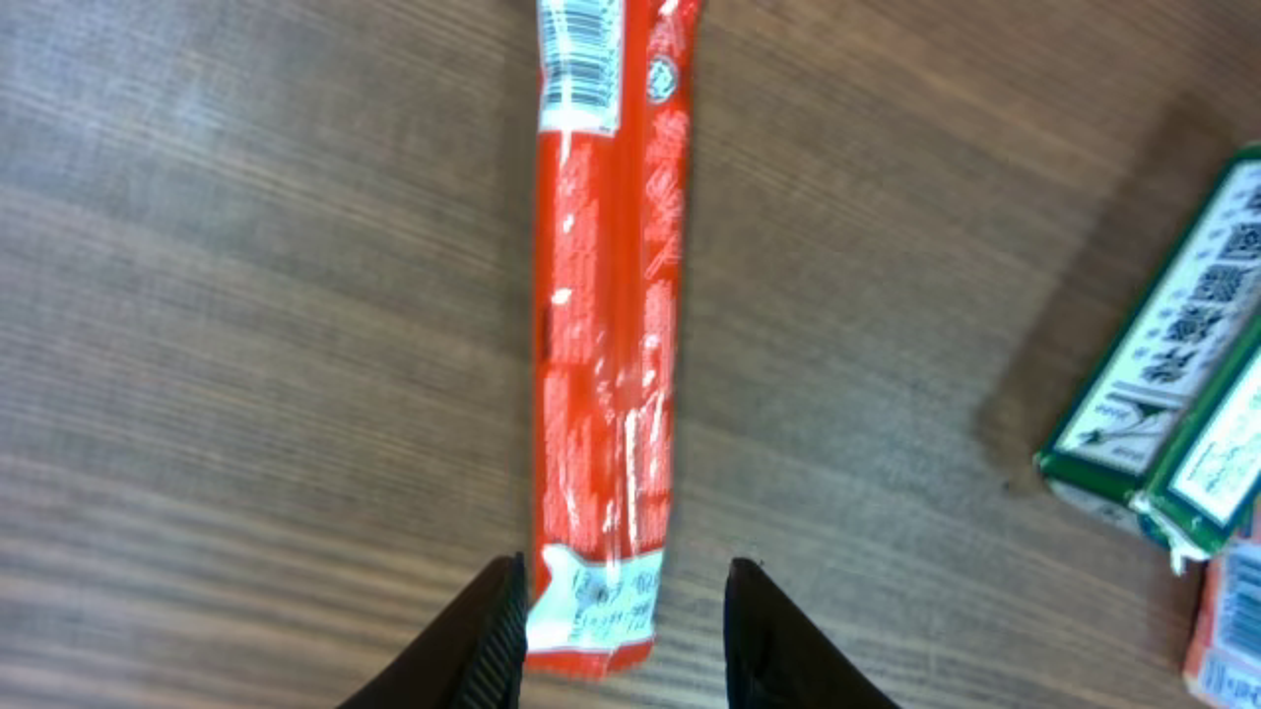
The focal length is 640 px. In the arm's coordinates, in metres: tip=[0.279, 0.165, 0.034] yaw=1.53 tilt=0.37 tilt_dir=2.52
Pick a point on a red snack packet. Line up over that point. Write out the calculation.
Red snack packet: pixel (615, 42)
Where the gripper would land: (591, 513)
Offset right in the picture ≈ 0.004 m
Offset up in the picture ≈ 0.088 m
Picture right, in the arm's axes = (cos(yaw), sin(yaw)) = (cos(1.53), sin(1.53)) = (0.041, 0.999)
Picture up, in the arm's axes = (-sin(yaw), cos(yaw)) = (-0.999, 0.041)
Move = offset right · picture right + offset up · picture up = 0.004 · (0.041, 0.999) + 0.088 · (-0.999, 0.041) = (-0.088, 0.008) m
Target = tip + move = (0.279, 0.165) + (-0.088, 0.008) = (0.191, 0.173) m
Length of the move = √((-0.088)² + 0.008²) = 0.088 m
Lined up before moving (within 0.02 m)? 0.088 ≥ 0.02, so no
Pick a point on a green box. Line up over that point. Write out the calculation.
Green box: pixel (1189, 318)
Where the gripper would land: (591, 513)
Offset right in the picture ≈ 0.139 m
Offset up in the picture ≈ 0.037 m
Picture right, in the arm's axes = (cos(yaw), sin(yaw)) = (cos(1.53), sin(1.53)) = (0.041, 0.999)
Picture up, in the arm's axes = (-sin(yaw), cos(yaw)) = (-0.999, 0.041)
Move = offset right · picture right + offset up · picture up = 0.139 · (0.041, 0.999) + 0.037 · (-0.999, 0.041) = (-0.031, 0.140) m
Target = tip + move = (0.279, 0.165) + (-0.031, 0.140) = (0.248, 0.305) m
Length of the move = √((-0.031)² + 0.140²) = 0.143 m
Lined up before moving (within 0.02 m)? 0.143 ≥ 0.02, so no
